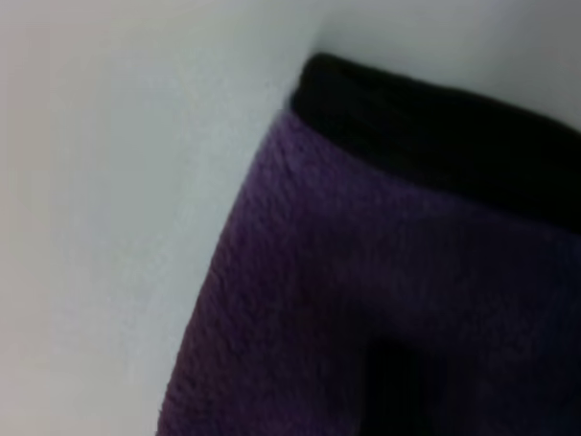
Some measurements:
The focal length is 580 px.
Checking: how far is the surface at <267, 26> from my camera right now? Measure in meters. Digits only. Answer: 0.112
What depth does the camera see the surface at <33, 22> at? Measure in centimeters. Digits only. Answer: 11.2
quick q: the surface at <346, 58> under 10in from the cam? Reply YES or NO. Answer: YES.
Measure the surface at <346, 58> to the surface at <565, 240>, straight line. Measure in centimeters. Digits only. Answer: 5.5
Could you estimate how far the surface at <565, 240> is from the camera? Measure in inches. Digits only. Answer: 4.5
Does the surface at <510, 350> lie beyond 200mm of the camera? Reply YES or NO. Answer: NO.
